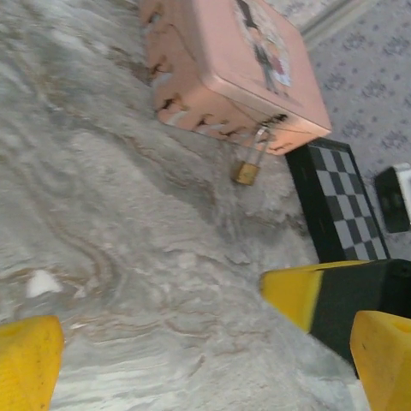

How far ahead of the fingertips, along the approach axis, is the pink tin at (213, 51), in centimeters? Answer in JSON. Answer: {"value_cm": 27.0}
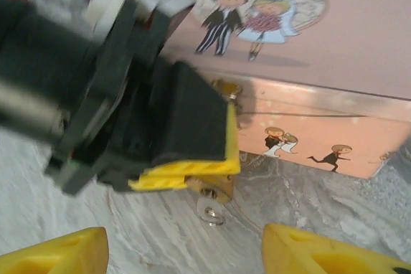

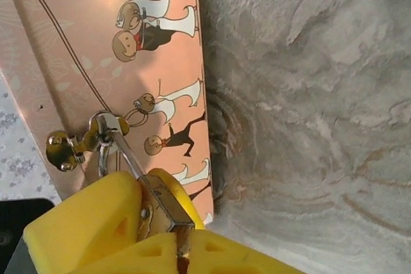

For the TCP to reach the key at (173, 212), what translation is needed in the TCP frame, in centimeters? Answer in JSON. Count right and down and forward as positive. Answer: {"right_cm": -0.2, "down_cm": -0.5, "forward_cm": 1.0}
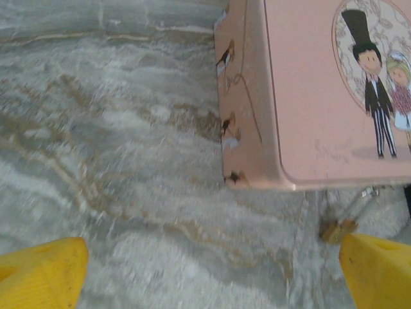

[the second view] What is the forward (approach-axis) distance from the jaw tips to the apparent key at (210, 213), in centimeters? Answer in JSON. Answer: {"value_cm": 10.0}
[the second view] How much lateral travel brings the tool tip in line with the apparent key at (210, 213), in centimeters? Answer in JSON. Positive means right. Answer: {"right_cm": 2.1}
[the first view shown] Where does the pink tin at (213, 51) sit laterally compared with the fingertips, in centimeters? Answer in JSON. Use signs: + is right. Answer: {"right_cm": 0.8}
